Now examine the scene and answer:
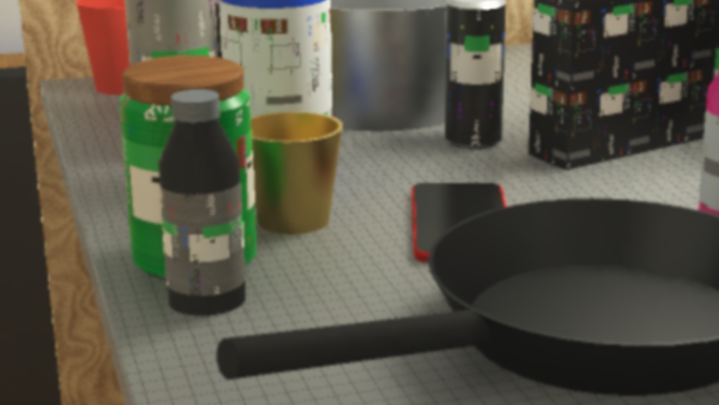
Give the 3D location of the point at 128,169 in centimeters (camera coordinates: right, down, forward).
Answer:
(-15.8, -2.3, 94.0)

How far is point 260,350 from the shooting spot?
69.6 centimetres

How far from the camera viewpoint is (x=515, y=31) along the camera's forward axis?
1.656m

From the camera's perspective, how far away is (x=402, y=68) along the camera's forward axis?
1257mm

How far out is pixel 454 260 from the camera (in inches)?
35.53

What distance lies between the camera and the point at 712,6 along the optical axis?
1201 millimetres

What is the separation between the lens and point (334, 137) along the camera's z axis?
1014 millimetres

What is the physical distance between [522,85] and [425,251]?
495 millimetres

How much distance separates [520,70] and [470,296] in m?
0.625

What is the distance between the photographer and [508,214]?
0.952 meters

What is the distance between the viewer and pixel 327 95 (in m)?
1.109

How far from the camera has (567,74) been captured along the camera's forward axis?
3.733 feet

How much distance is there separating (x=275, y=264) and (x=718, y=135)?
34.6 cm

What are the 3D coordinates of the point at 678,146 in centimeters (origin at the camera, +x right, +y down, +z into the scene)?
(29.2, -5.2, 122.8)

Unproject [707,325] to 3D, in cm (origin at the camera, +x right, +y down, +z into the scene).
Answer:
(22.5, 7.9, 86.3)
